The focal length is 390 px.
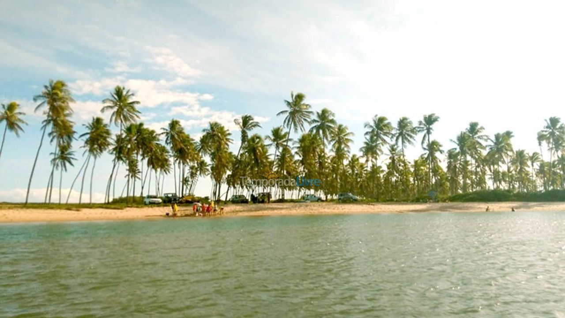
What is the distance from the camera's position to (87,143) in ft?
222

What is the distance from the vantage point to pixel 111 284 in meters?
12.6

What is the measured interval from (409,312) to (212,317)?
4729 mm

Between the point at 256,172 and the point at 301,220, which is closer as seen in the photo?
the point at 301,220

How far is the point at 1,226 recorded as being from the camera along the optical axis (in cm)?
3738

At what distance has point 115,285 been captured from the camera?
40.9 ft

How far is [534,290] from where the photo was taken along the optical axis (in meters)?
11.3

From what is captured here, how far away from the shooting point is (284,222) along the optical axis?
42375 mm

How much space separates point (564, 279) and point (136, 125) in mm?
69284

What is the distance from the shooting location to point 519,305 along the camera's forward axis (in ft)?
32.4

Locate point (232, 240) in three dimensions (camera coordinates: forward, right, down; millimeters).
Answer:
(24516, -3154, 5200)

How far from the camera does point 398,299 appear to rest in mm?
10570

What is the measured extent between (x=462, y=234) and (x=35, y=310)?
84.6ft

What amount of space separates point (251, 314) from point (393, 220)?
36622mm

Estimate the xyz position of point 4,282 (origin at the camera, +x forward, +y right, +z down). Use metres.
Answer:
(12.88, -9.28, 4.13)

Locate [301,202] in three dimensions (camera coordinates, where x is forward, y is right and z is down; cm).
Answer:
(7419, 369, 827)

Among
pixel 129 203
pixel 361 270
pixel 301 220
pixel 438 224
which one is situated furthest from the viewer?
pixel 129 203

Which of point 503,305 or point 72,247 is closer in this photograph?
point 503,305

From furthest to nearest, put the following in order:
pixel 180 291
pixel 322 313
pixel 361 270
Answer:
pixel 361 270 → pixel 180 291 → pixel 322 313

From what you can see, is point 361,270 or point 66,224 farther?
point 66,224

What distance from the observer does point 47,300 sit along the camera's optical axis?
35.1 ft

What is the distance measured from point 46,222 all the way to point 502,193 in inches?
2943

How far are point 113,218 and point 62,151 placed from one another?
37.2m
